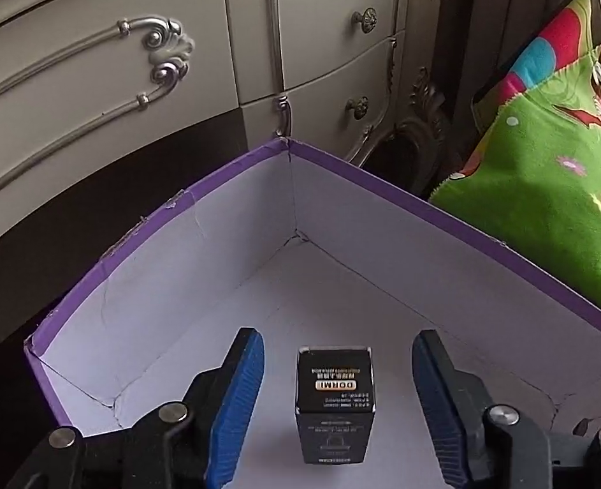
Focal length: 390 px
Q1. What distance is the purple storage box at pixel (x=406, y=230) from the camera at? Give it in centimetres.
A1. 26.5 centimetres

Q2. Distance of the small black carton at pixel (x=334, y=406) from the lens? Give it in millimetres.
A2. 148 millimetres

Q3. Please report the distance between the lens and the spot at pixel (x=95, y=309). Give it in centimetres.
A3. 23.1 centimetres

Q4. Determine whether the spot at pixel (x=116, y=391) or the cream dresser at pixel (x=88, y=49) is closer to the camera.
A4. the cream dresser at pixel (x=88, y=49)

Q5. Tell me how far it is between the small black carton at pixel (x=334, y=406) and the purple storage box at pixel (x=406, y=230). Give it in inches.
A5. 5.9 inches

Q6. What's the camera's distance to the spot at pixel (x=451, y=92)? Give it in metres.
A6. 0.568 metres

